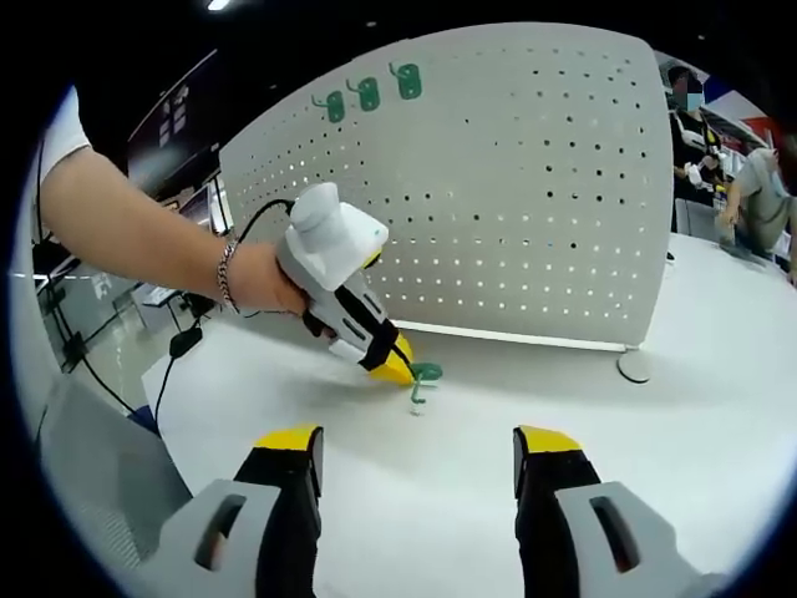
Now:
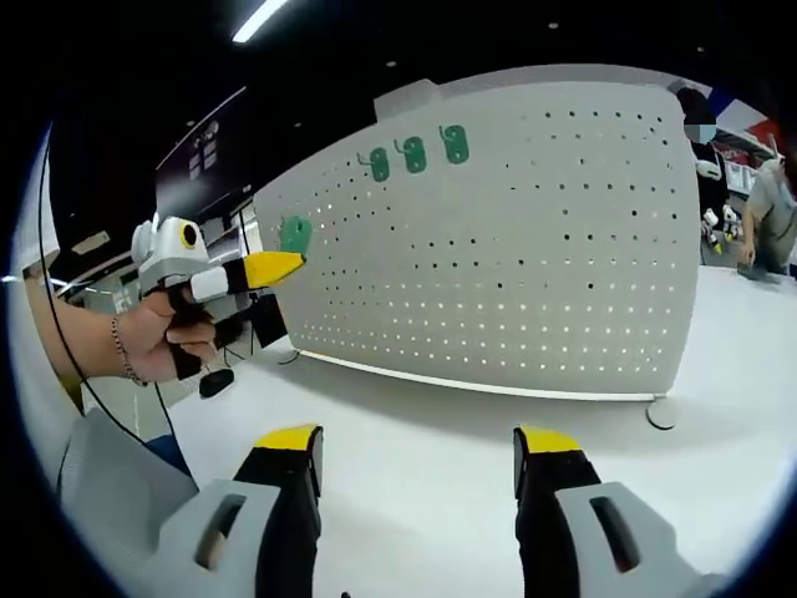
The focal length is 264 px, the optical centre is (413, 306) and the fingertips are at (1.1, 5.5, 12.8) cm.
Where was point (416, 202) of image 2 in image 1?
[373, 141]
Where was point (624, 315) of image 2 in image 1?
[597, 258]
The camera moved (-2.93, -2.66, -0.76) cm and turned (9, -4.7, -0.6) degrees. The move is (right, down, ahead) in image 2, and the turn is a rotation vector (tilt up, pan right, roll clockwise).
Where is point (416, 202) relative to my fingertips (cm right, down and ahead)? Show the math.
Same point in image 1: (373, 141)
Lens distortion: too large to triangulate
Depth ≈ 29.5 cm
Right of the camera ≈ 0.4 cm
Down from the camera ≈ -12.3 cm
Offset = (right, down, depth) - fingertips = (0.4, -12.3, 29.5) - (1.1, 5.5, 12.8) = (-0.7, -17.8, 16.7) cm
Between the fingers? no
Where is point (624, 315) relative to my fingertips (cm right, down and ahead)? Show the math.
Same point in image 1: (597, 258)
Lens distortion: too large to triangulate
Depth ≈ 22.1 cm
Right of the camera ≈ 23.1 cm
Down from the camera ≈ 1.0 cm
Offset = (right, down, depth) - fingertips = (23.1, 1.0, 22.1) - (1.1, 5.5, 12.8) = (22.0, -4.5, 9.3) cm
Between the fingers? no
